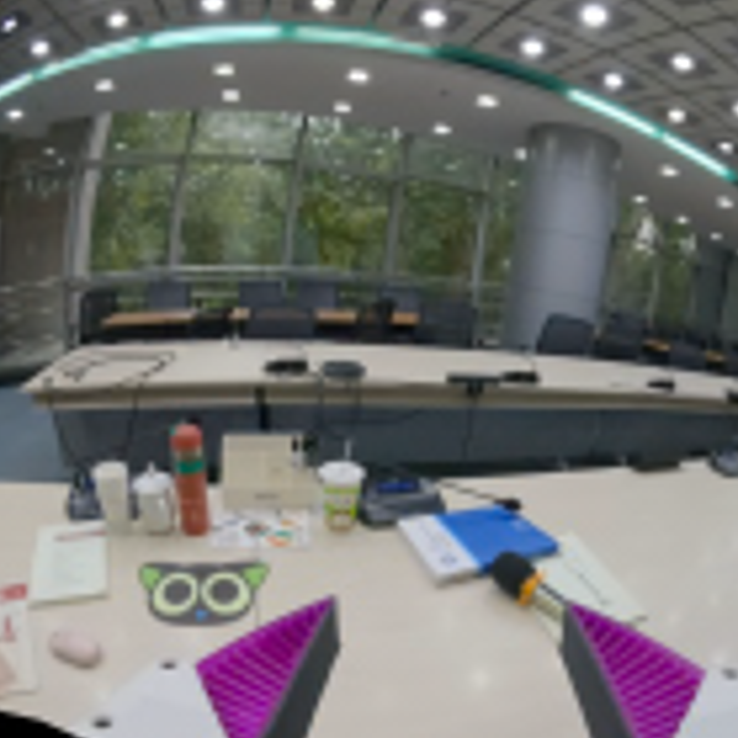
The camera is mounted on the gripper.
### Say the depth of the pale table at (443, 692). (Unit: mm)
529 mm.

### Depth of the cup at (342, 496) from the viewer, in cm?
89.7 cm.

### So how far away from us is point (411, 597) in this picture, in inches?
29.1 in.

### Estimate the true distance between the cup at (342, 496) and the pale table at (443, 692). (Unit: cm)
44.3 cm.

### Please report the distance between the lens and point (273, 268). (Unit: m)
5.444 m.

